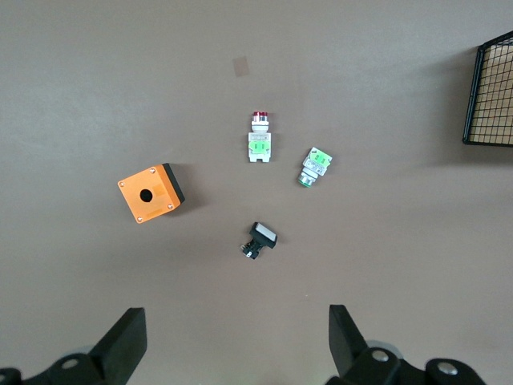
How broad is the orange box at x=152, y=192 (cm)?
8.8 cm.

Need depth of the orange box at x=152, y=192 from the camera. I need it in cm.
50.2 cm.

